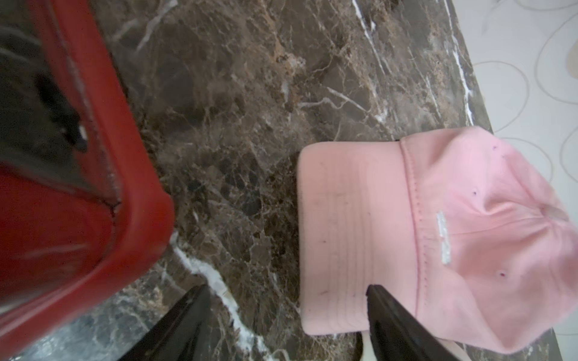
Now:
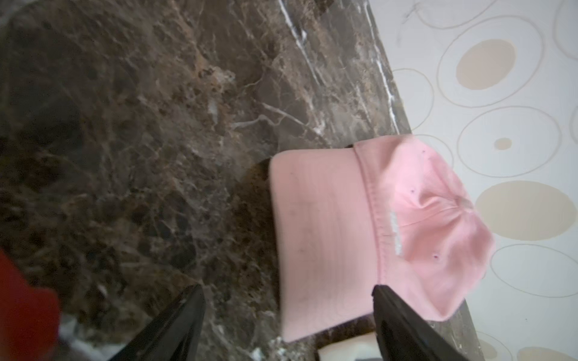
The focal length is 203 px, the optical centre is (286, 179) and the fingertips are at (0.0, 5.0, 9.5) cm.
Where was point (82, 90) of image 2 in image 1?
[197, 67]
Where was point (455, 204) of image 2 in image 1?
[539, 213]
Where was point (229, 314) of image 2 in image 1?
[283, 266]
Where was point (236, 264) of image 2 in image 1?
[292, 225]
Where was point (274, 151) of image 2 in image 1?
[333, 133]
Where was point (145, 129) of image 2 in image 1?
[234, 101]
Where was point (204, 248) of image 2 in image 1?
[268, 204]
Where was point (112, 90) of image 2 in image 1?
[215, 69]
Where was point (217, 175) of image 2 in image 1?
[283, 145]
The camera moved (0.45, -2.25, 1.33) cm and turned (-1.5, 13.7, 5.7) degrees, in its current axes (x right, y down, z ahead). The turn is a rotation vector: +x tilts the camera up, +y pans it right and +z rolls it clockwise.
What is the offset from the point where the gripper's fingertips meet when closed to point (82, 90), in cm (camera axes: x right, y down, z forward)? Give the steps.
Same point in image 1: (197, 67)
Lens distortion: small, but non-square pixels can throw off triangulation
Estimated depth ≈ 9.6 cm
Right of the camera ≈ -9.7 cm
Down from the camera ≈ -4.0 cm
From the fingertips = (right, down, depth) − fingertips = (-9.7, -4.0, 9.6) − (0.0, 5.0, 9.5) = (-9.7, -9.0, 0.1) cm
Would closing now pinch that exact spot? no
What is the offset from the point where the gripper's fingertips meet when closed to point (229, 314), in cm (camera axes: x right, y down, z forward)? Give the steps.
Same point in image 1: (283, 266)
Lens distortion: small
Without the rotation = (283, 266) rotated by (1.5, -13.7, -5.7) degrees = (242, 264)
Disparity in y = 264 − 314 = -50 px
Pixels from centre = 264 − 179 = 85 px
Depth = (focal length × move down − pixels from centre × move ahead) / disparity = (203 × (-2.25) − 85 × 1.33) / (-50) = (-456.75 − 113.05) / (-50) = -569.8 / (-50) = 11.4 cm
Right of the camera ≈ -3.2 cm
Down from the camera ≈ 7.1 cm
From the fingertips = (right, down, depth) − fingertips = (-3.2, 7.1, 11.4) − (0.0, 5.0, 9.5) = (-3.2, 2.1, 1.9) cm
Would closing now pinch that exact spot? no
